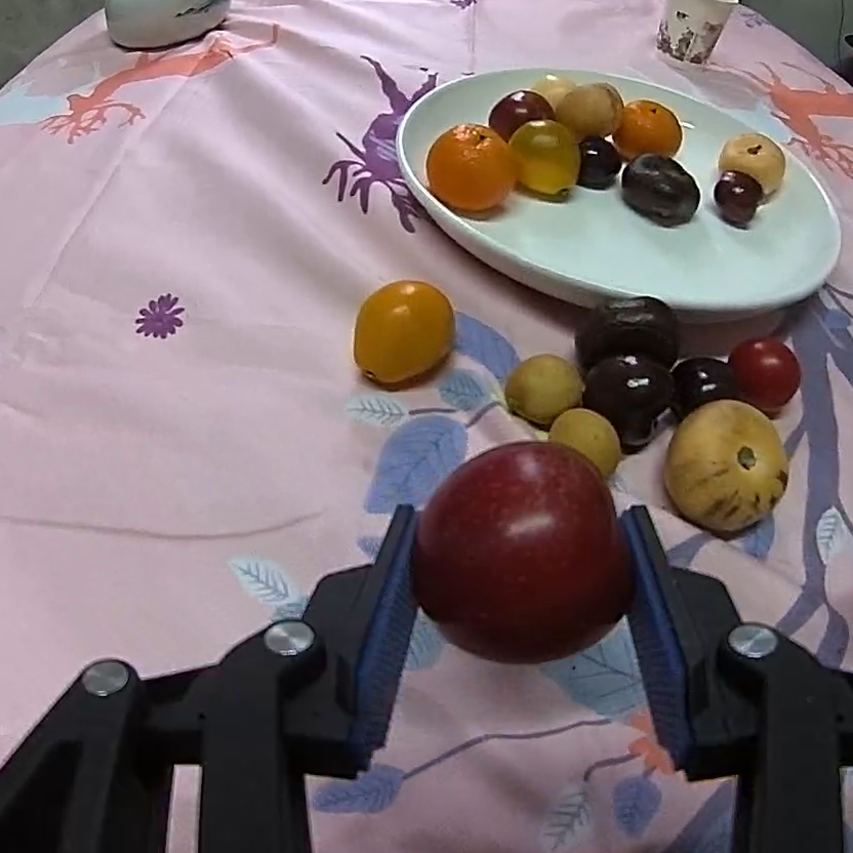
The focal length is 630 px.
What depth does the camera see the dark red plum at?
A. 5.5 cm
B. 9.6 cm
B
What would you say the width of the dark red plum is?
A. 1.9 cm
B. 3.6 cm
B
Guess how far the pink tablecloth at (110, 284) is from the lens.
A. 12.5 cm
B. 26.4 cm
C. 38.3 cm
D. 18.1 cm
B
Work out how far the dark red plum at (522, 551) is from the pink tablecloth.
A. 27.2 cm
B. 18.0 cm
A
